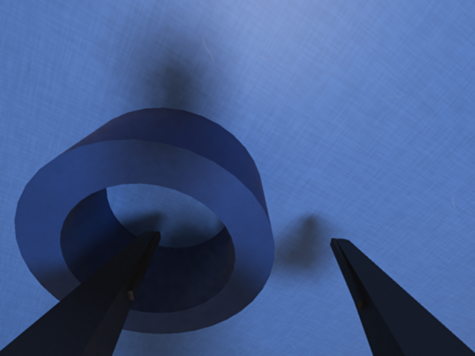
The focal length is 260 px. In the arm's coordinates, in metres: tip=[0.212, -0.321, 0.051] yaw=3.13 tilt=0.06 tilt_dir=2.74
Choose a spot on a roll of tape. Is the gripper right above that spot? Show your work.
Roll of tape: pixel (97, 234)
Spot straight below the gripper: (242, 202)
Gap right in the picture ~ -0.080 m
Gap up in the picture ~ -0.008 m
Picture right, in the arm's axes = (cos(yaw), sin(yaw)) = (cos(3.13), sin(3.13)) = (-1.000, 0.012)
Picture up, in the arm's axes = (-sin(yaw), cos(yaw)) = (-0.012, -1.000)
Move = gap right * picture right + gap up * picture up = -0.080 * (-1.000, 0.012) + (-0.008) * (-0.012, -1.000) = (0.080, 0.007) m
Target = tip + move = (0.212, -0.321) + (0.080, 0.007) = (0.292, -0.314) m
Length of the move = sqrt(0.080**2 + 0.007**2) = 0.080 m
Lined up (within 0.02 m)? 0.080 >= 0.02, so no
